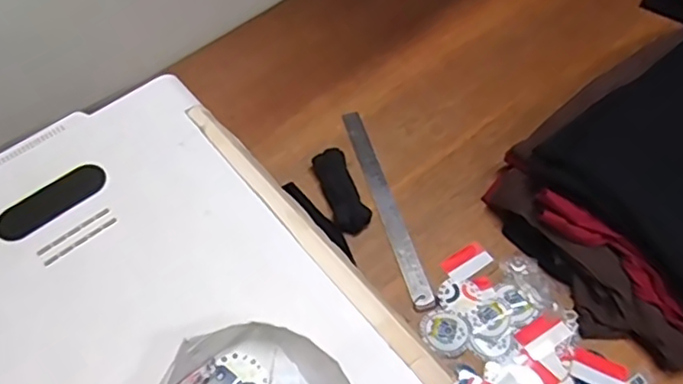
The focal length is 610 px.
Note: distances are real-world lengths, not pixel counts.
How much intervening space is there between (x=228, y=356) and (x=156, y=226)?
0.559ft

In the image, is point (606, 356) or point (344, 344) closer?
point (344, 344)

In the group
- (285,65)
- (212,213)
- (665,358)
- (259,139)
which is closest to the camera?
(212,213)

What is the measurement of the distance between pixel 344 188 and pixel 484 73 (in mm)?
325

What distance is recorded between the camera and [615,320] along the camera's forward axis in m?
0.760

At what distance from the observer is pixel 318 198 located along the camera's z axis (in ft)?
2.859

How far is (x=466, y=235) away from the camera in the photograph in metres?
0.836

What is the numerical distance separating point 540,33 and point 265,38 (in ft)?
1.544

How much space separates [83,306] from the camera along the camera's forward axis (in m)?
0.607

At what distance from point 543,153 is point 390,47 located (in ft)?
1.155

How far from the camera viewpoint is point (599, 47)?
1028 millimetres

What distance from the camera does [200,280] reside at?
2.059 ft

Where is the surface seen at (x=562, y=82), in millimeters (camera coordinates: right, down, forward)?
(355, -176, 976)

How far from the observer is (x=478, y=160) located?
901 mm

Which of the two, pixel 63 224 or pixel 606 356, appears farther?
pixel 606 356

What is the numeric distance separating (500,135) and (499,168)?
6.0 centimetres

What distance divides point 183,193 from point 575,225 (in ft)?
1.596

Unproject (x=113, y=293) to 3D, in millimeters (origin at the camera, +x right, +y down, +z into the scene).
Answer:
(-232, 103, 617)

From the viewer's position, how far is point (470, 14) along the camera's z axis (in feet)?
3.484

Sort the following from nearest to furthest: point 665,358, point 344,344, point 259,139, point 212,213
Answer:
point 344,344 < point 212,213 < point 665,358 < point 259,139

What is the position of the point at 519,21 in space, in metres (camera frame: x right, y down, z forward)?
(0.303, -0.292, 1.038)

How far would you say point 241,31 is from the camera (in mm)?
1071

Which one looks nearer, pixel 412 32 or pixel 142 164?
pixel 142 164
